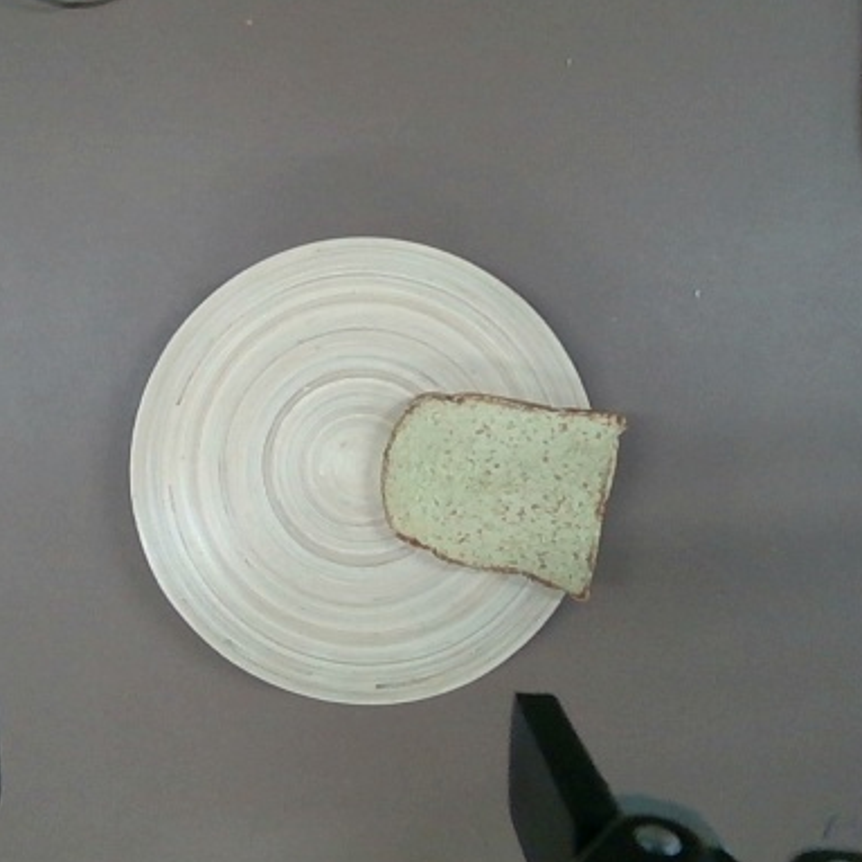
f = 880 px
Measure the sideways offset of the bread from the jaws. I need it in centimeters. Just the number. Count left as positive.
-12.6
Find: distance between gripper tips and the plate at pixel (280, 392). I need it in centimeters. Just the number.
42.6
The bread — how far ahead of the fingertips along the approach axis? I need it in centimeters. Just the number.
38.4
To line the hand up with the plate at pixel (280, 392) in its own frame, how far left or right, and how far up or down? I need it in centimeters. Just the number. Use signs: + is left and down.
0.9, -4.0
